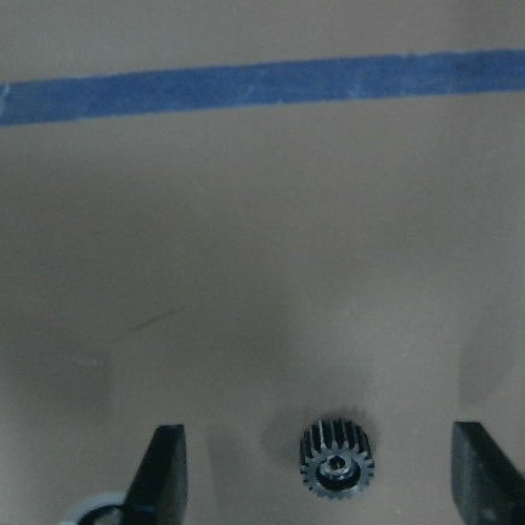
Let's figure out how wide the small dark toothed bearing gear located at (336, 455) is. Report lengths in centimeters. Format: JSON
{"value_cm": 2.1}
